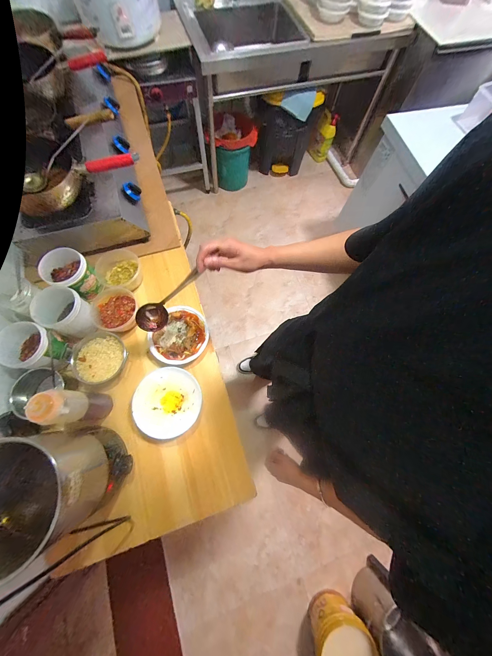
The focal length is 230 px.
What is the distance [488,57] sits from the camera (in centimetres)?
127.7

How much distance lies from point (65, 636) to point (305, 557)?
111.8 centimetres

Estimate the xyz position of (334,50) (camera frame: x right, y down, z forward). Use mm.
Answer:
(471, -1485, 1244)

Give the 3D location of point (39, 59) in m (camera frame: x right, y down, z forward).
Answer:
(-0.629, -0.818, 0.710)

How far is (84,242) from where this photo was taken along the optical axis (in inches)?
28.50

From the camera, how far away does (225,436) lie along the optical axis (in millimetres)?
665

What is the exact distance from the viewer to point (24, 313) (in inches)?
24.98

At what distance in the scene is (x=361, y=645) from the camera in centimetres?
107.9

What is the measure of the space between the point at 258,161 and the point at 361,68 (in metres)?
0.797

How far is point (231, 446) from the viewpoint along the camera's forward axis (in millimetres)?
656

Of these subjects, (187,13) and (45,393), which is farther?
(187,13)

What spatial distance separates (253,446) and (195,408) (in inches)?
31.38

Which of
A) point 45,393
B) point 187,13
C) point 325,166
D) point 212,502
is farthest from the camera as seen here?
point 325,166

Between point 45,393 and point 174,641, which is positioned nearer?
point 45,393

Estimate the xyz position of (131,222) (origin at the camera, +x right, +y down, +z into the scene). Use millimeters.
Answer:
(-345, -318, 703)

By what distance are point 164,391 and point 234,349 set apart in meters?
0.813

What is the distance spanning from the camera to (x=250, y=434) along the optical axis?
1273 mm

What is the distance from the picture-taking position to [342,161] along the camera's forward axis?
2040mm

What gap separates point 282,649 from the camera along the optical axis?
1.041m

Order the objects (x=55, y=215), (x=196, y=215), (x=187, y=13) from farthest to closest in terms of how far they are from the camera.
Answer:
(x=196, y=215) → (x=187, y=13) → (x=55, y=215)

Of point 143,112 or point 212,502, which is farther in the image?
point 143,112

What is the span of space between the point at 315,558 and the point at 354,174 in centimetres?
268.5

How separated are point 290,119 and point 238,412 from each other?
1.899 m
